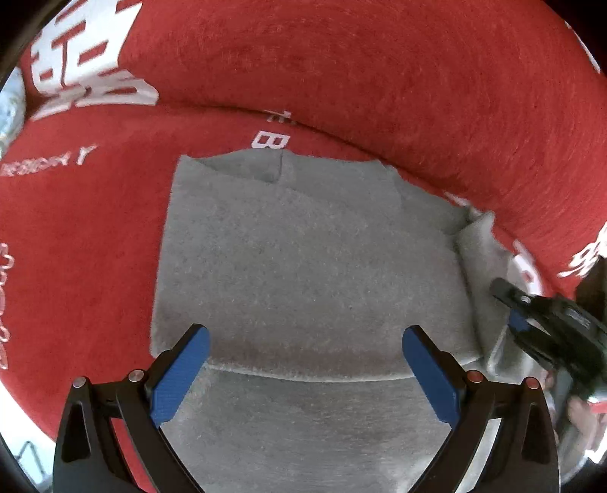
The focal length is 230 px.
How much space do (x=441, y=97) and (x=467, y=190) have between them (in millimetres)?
150

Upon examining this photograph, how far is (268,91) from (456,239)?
260mm

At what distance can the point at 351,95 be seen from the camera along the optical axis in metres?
0.175

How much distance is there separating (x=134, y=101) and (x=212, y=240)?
0.845 ft

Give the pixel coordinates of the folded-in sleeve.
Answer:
(482, 258)

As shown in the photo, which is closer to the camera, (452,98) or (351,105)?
(452,98)

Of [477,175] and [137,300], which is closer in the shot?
[137,300]

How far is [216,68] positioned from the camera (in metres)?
0.160

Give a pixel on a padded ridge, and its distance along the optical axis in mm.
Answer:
(379,76), 146 mm

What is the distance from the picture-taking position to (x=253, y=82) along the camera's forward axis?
179 millimetres

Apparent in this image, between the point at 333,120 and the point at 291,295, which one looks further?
the point at 333,120

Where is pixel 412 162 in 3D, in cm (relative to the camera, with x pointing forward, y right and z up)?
(24.1, 12.9, 11.3)

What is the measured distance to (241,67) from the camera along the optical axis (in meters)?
0.159

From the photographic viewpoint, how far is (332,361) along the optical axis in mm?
143

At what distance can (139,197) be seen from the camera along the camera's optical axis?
0.553ft

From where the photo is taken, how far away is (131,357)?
0.131m

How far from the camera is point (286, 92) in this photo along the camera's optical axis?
18.7 cm

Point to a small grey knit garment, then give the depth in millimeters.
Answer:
(304, 266), 169 millimeters

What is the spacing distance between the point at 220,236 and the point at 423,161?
0.234m

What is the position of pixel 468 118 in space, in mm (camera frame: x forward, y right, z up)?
(150, 154, 131)
